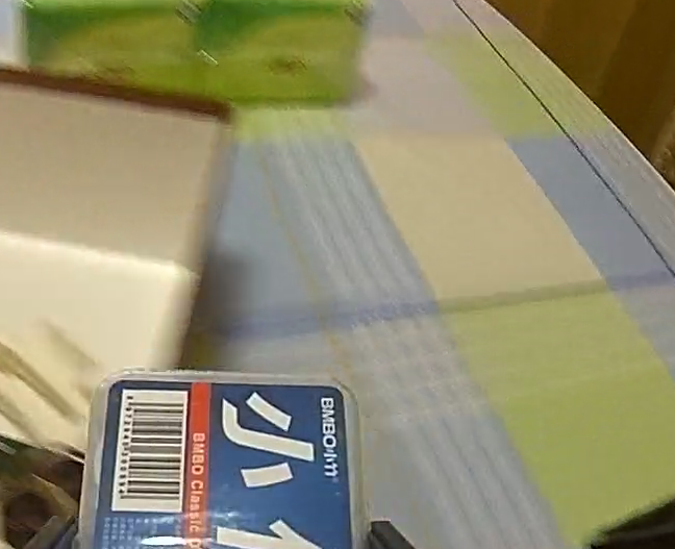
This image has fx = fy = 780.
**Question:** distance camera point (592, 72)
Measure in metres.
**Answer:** 1.061 m.

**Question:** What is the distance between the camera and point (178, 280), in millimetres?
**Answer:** 441 mm.

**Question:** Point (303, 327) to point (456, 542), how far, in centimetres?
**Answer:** 15.0 cm.

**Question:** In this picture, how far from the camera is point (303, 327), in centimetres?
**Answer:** 44.0 cm.

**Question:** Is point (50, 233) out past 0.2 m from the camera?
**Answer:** Yes.

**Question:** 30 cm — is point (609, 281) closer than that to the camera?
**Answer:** No.

